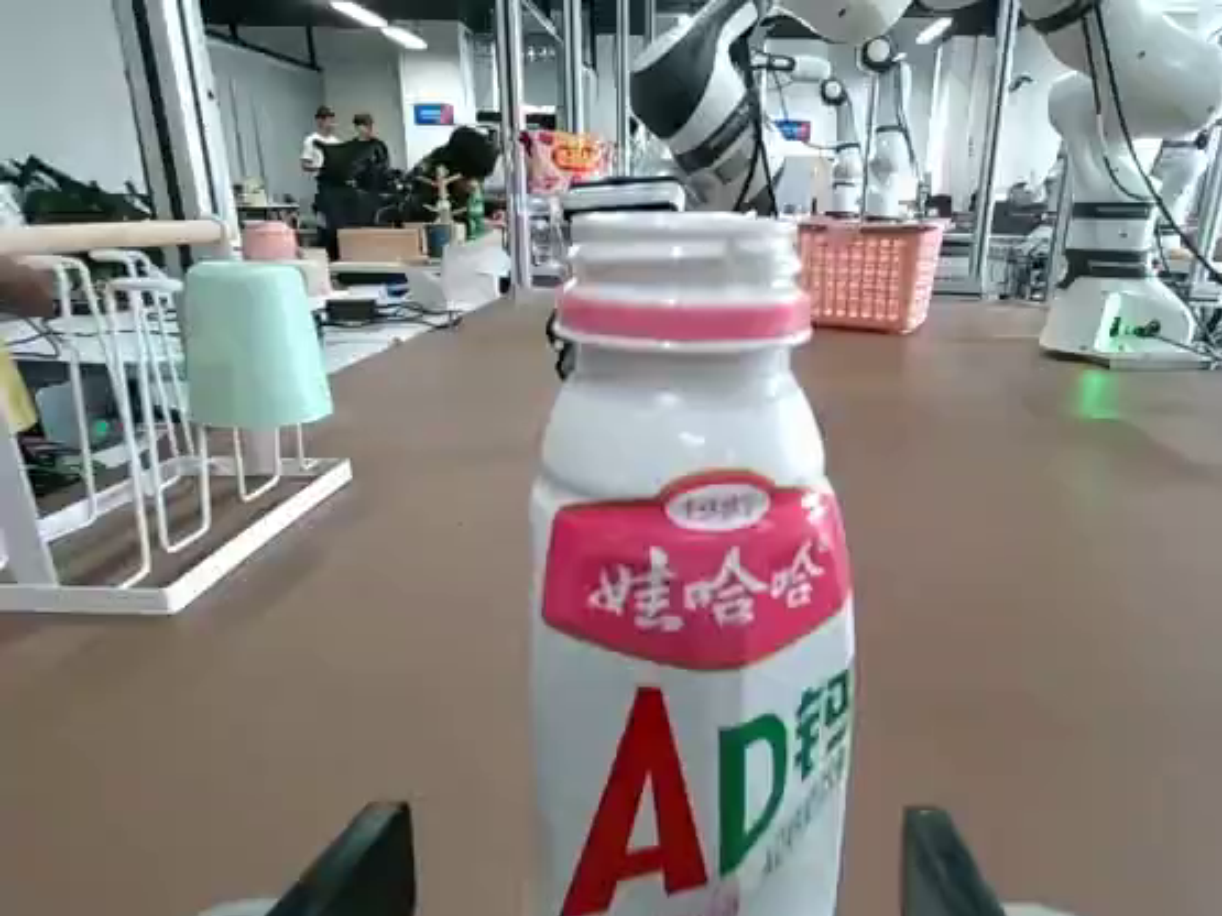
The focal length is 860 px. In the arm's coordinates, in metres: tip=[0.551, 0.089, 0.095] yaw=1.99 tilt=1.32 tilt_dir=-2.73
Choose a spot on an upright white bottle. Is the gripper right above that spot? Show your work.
Upright white bottle: at (694, 663)
Spot straight below the gripper: (663, 817)
Offset right in the picture ~ 0.007 m
Offset up in the picture ~ -0.012 m (as if seen from straight overhead; perspective puts the point's pixel above the landing spot)
Picture right, in the arm's axes = (cos(yaw), sin(yaw)) = (cos(1.99), sin(1.99)) = (-0.407, 0.913)
Picture up, in the arm's axes = (-sin(yaw), cos(yaw)) = (-0.913, -0.407)
Move = offset right * picture right + offset up * picture up = 0.007 * (-0.407, 0.913) + (-0.012) * (-0.913, -0.407) = (0.008, 0.011) m
Target = tip + move = (0.551, 0.089) + (0.008, 0.011) = (0.559, 0.100) m
Length of the move = sqrt(0.008**2 + 0.011**2) = 0.014 m
Lined up (within 0.02 m)? 0.014 < 0.02, so yes
